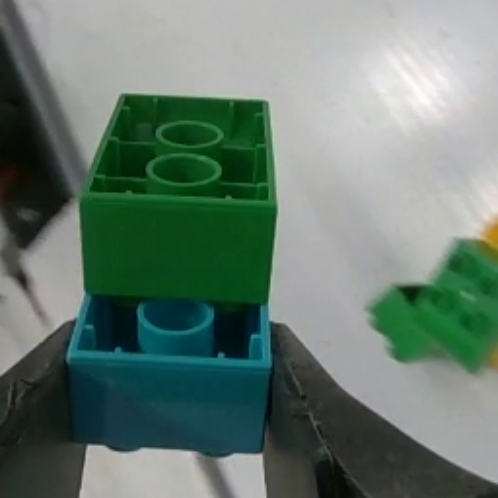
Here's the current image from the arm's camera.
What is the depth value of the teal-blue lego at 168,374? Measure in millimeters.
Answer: 118
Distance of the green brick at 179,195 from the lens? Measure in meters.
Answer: 0.128
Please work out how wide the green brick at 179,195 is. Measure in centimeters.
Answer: 3.0
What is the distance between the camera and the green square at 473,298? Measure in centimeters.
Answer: 29.5
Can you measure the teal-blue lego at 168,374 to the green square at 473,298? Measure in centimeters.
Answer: 20.9
